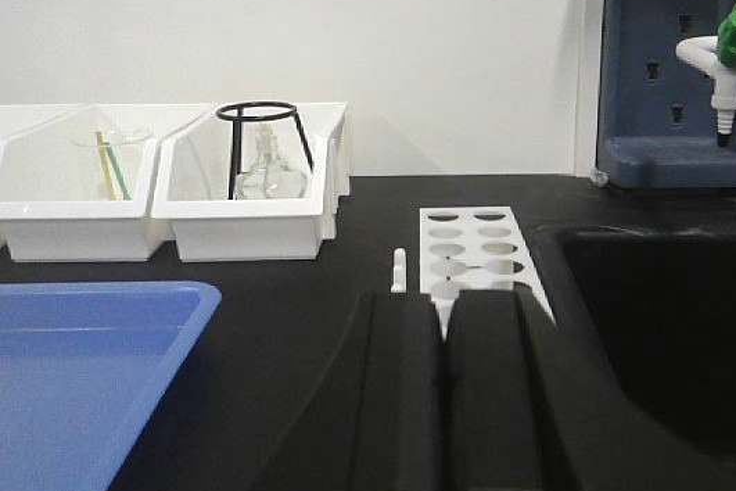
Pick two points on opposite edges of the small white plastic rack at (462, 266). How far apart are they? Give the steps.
Physical size ~ 7.2 cm
Endpoints: (420, 273), (530, 257)
Size in pixels = sqrt((530 - 420)**2 + (273 - 257)**2) = 111 px
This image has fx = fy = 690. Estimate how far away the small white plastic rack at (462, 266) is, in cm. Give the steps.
Distance = focal length * physical size / size in pixels = 690 * 7.2 / 111 = 44.8 cm
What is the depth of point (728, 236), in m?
0.709
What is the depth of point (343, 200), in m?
0.821
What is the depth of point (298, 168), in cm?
73.9
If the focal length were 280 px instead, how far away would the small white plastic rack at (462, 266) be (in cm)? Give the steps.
Distance = focal length * physical size / size in pixels = 280 * 7.2 / 111 = 18.2 cm
